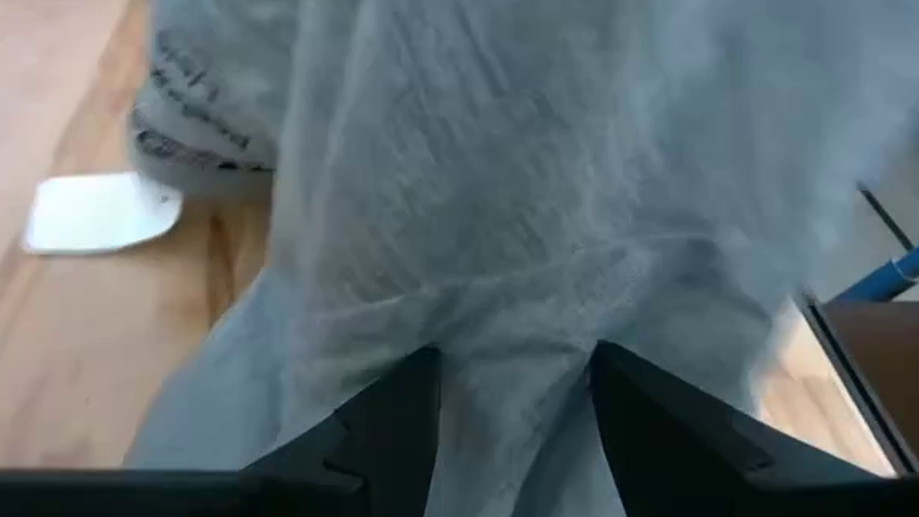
In gripper coordinates, how is the small white tag at pixel (101, 213) offset from the fingertips (inches)? Reply in plain English.

I'd say 5.7 inches to the left, 0.6 inches up and 3.4 inches forward.

